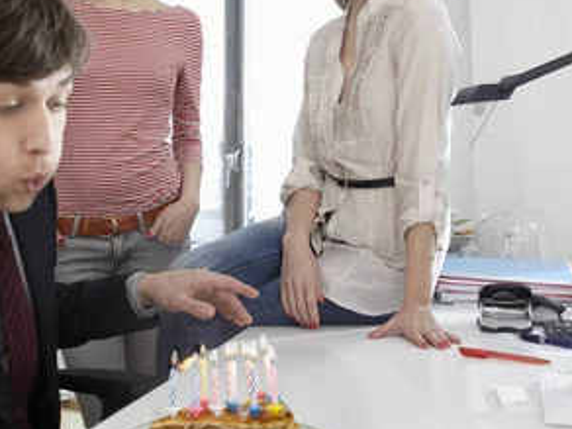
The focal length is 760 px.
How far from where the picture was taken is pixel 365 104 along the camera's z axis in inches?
50.7

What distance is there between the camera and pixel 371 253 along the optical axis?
126 cm

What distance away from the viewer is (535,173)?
2581 mm

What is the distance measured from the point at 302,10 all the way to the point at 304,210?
2410 millimetres

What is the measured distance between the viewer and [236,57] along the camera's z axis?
3694 millimetres

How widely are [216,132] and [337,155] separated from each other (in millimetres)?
2521

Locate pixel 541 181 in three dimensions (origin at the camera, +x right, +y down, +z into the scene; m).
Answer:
(0.86, -0.12, 2.57)

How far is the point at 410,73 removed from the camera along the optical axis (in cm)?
123

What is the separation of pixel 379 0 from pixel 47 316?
0.78 meters

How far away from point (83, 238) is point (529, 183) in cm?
161

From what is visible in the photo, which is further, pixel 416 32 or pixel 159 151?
pixel 159 151

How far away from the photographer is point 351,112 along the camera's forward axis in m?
1.31

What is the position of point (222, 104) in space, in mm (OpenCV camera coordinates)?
(-321, -553, 3759)

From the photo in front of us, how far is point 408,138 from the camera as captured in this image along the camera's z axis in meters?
1.23

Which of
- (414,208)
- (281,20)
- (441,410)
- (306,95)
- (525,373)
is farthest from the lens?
(281,20)

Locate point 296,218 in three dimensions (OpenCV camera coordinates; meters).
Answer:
(0.02, 0.01, 1.34)

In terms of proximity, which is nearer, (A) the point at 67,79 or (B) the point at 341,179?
(A) the point at 67,79

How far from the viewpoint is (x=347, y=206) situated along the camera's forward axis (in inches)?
51.0

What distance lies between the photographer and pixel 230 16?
146 inches

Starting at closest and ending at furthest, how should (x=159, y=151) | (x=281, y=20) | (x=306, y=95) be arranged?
(x=306, y=95), (x=159, y=151), (x=281, y=20)

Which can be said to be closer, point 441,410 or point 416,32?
point 441,410

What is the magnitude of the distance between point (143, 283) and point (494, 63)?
192cm

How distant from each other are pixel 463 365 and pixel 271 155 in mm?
2741
